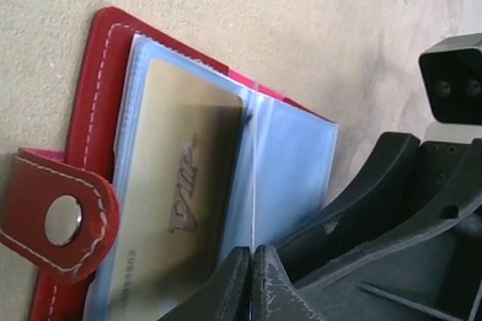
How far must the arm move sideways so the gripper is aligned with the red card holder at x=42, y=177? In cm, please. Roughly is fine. Left by 4 cm
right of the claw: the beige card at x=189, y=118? No
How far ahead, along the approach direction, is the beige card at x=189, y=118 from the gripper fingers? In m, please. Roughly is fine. 0.04 m
